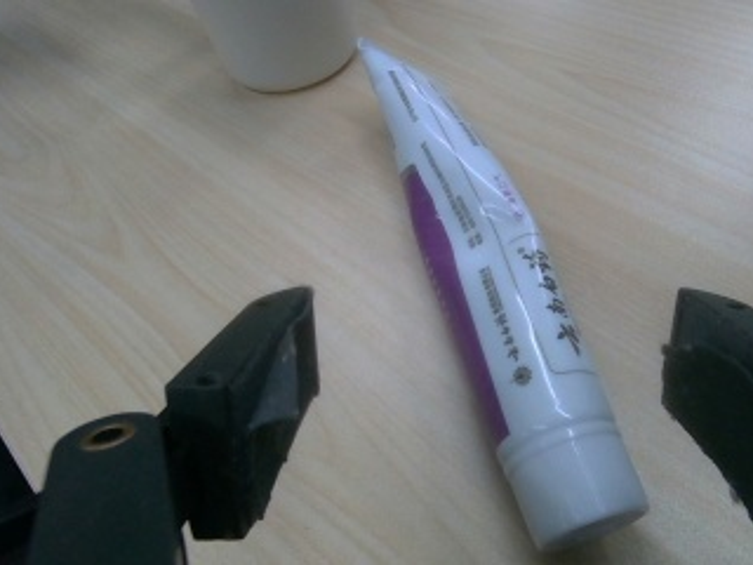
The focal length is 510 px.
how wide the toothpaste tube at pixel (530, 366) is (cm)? I'd say 3.3 cm.
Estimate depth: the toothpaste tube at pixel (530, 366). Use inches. The depth is 4.9 in.
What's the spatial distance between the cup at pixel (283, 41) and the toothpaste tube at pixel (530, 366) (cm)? About 18.7 cm.
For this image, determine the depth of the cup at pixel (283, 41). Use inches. Roughly 8.9 in from the viewpoint.
